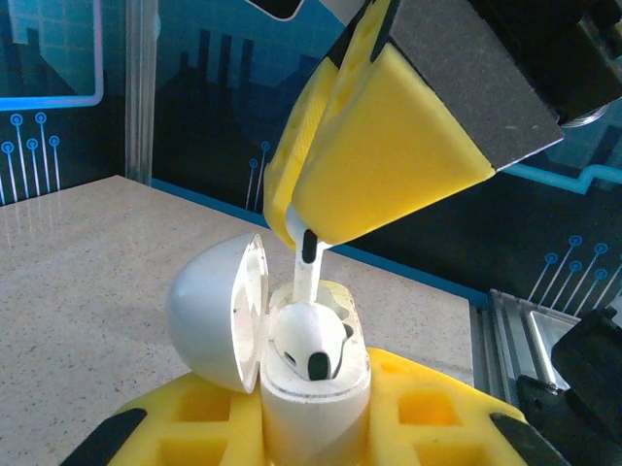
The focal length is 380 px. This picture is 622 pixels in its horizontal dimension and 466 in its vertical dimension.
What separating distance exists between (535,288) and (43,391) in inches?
26.47

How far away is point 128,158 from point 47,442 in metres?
0.606

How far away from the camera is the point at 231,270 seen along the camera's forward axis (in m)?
0.068

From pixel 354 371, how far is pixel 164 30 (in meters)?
0.788

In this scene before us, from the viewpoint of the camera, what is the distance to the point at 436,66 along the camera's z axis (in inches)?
3.07

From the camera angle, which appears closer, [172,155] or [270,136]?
[270,136]

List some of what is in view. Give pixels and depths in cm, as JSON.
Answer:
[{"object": "charging case", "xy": [316, 413], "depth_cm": 6.0}]

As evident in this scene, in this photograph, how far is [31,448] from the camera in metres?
0.277

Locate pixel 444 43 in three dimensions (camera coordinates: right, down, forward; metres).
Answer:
(0.029, -0.041, 0.081)

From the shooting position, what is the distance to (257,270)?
84mm

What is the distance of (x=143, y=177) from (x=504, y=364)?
0.733 metres

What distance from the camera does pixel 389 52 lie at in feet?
0.239

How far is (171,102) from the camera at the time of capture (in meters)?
0.734

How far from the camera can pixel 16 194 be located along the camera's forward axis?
1.923 ft

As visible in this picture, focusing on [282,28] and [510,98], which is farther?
[282,28]

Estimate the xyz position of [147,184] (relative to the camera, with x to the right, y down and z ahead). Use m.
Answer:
(-0.348, -0.101, 0.801)

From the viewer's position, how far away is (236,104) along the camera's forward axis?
0.693 m
